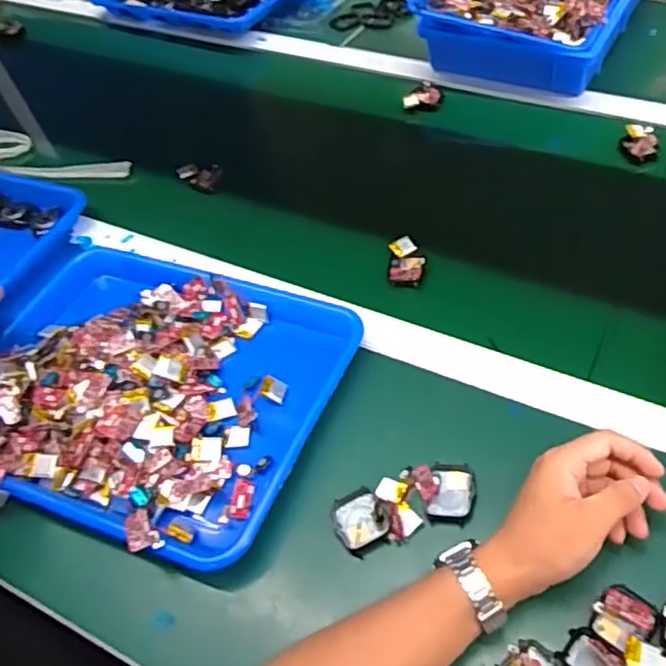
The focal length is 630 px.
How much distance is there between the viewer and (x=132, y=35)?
1.144 m

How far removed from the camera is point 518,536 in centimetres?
39.6

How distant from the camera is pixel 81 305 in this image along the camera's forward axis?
687 millimetres

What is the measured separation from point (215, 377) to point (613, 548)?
1.181 ft

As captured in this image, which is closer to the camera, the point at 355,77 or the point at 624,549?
the point at 624,549

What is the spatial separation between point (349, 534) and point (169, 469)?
0.521 feet

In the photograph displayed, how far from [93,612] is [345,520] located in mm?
197

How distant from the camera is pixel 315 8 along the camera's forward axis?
101.4 cm

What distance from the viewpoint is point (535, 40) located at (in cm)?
74.0

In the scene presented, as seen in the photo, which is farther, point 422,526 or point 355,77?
point 355,77

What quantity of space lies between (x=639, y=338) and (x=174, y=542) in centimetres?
42.6

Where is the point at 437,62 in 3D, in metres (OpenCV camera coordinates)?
(0.140, -0.351, 0.809)

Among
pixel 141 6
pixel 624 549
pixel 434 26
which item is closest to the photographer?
pixel 624 549

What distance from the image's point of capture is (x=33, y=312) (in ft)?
2.170

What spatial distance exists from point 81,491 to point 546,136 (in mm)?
630

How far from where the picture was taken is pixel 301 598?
461 millimetres

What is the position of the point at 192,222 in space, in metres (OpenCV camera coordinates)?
(-0.166, -0.136, 0.823)

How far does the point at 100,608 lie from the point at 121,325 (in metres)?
0.238

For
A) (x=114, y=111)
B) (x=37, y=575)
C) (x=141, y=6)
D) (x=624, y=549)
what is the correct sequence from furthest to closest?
(x=114, y=111) → (x=141, y=6) → (x=37, y=575) → (x=624, y=549)

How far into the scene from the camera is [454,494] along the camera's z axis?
1.570 ft

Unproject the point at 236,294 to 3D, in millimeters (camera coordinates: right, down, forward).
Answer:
(-86, -36, 622)

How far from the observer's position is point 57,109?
1523 mm

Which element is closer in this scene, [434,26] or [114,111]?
[434,26]
